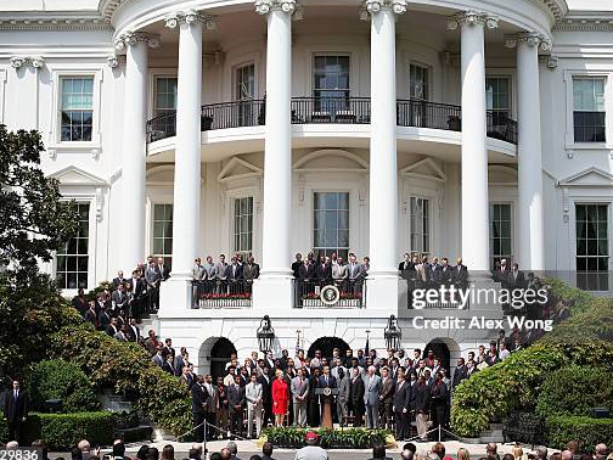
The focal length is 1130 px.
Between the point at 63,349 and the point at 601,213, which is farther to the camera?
the point at 601,213

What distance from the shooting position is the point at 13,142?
1050 inches

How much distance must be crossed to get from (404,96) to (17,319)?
15.7 metres

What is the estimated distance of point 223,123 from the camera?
37.7 meters

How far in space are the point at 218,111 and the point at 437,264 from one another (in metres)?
9.96

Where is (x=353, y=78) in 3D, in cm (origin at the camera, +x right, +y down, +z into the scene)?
(152, -493, 3676)

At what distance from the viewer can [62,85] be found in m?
40.0

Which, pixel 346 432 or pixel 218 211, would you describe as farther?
pixel 218 211

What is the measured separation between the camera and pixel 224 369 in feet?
108

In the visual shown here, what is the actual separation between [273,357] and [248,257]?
180 inches

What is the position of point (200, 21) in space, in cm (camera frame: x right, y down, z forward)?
(-326, -638, 3464)

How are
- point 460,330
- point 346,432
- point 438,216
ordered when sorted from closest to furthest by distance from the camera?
point 346,432 → point 460,330 → point 438,216

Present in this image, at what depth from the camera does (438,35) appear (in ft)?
124

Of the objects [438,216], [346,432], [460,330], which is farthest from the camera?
[438,216]

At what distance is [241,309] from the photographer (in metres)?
31.8

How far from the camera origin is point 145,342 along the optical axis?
29.7 meters

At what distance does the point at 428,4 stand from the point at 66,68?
1341 centimetres

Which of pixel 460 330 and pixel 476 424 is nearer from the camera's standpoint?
pixel 476 424

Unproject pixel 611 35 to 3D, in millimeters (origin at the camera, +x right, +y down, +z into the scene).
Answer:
(10793, -6873, 39803)

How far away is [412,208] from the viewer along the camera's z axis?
3730cm

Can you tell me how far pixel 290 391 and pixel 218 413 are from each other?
6.02 ft

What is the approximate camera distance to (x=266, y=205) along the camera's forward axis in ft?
107

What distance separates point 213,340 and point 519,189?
1137cm
